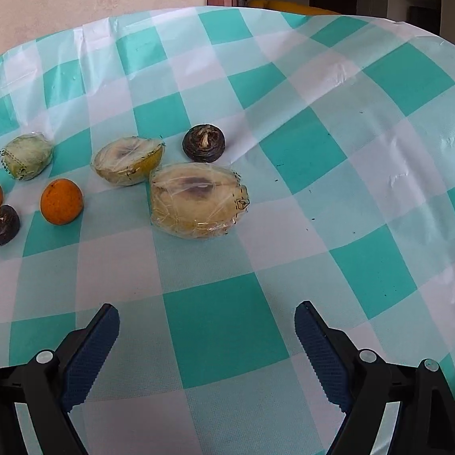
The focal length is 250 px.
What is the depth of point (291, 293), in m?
0.139
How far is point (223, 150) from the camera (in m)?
0.222
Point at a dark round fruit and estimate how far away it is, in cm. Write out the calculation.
Pixel: (203, 142)
Edges: (182, 143), (225, 143)
Span in pixels = 225 - 182 = 43 px
True span ≈ 3.9 cm
Depth = focal length · true span / span in pixels = 250 · 3.9 / 43 = 22.7 cm
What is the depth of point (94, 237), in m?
0.170
